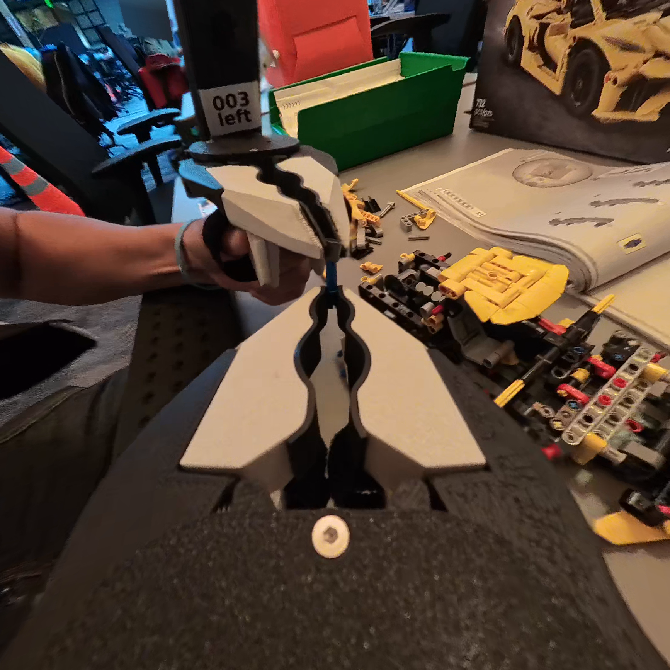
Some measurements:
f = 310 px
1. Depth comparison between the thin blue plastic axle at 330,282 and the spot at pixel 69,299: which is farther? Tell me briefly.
The spot at pixel 69,299, by depth.
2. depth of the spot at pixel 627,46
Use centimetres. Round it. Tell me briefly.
Around 32 centimetres.
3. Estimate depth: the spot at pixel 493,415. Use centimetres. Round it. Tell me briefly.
The depth is 7 centimetres.
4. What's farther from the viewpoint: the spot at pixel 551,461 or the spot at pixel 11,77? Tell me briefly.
The spot at pixel 11,77 is further away.
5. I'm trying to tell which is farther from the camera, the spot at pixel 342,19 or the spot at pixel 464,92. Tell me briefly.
The spot at pixel 342,19, by depth.
